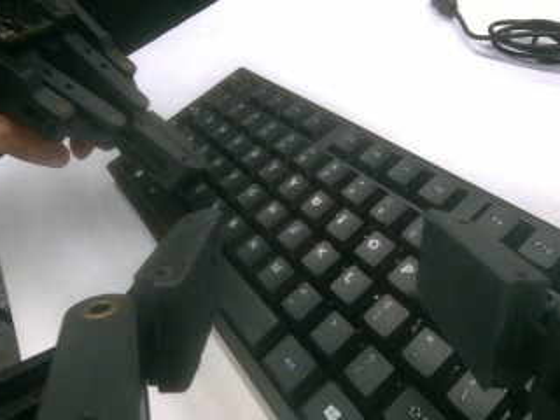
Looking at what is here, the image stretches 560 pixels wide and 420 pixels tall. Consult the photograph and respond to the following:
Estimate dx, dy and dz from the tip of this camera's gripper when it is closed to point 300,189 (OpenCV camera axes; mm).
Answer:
(0, -17, 84)

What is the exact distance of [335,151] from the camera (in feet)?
0.686

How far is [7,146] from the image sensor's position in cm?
17.9

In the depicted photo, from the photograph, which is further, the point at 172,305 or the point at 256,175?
the point at 256,175

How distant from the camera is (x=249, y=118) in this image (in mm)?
247

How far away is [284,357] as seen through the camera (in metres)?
0.147

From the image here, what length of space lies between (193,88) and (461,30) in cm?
22.0

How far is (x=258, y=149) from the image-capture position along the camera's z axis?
22.6cm

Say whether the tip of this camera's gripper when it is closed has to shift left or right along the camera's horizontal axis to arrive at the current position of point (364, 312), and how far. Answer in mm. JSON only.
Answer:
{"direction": "right", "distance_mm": 23}

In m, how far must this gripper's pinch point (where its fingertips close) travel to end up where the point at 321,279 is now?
0.056

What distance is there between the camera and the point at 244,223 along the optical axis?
0.641ft

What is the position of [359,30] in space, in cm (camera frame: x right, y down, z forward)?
(6.7, -15.2, 31.9)

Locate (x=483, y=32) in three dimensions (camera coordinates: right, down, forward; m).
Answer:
(0.148, -0.129, 0.271)

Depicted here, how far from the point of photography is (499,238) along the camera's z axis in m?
0.148

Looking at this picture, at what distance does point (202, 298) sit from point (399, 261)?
0.101m

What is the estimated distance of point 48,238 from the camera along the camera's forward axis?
265 millimetres

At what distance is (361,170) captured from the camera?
19.7 cm

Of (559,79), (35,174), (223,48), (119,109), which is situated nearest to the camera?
(119,109)

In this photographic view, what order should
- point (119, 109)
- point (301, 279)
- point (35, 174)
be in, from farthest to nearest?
point (35, 174) → point (119, 109) → point (301, 279)

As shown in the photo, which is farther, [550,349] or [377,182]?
[377,182]

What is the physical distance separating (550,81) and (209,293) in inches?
9.59

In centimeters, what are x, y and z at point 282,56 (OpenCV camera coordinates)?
(0.2, -13.2, 32.7)

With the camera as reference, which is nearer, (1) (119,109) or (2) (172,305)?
(2) (172,305)

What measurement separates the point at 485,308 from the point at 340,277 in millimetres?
88

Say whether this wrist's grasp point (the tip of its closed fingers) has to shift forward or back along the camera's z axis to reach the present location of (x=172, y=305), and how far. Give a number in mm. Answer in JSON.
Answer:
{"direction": "back", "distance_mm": 44}

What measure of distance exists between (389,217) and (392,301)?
0.040m

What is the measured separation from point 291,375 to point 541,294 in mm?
99
